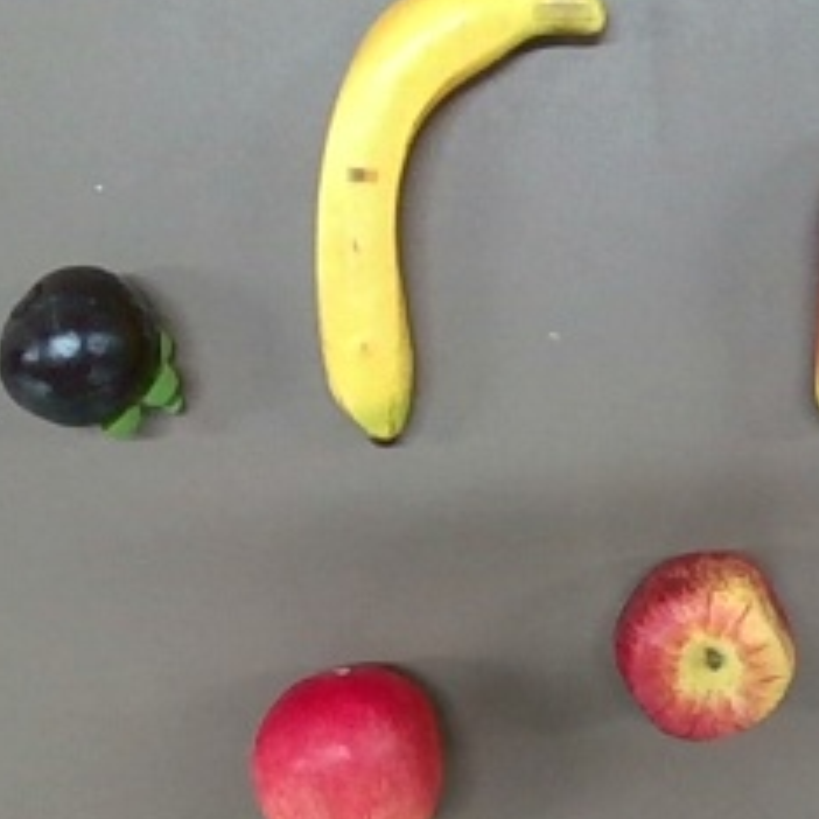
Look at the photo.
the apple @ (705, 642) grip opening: 67 millimetres
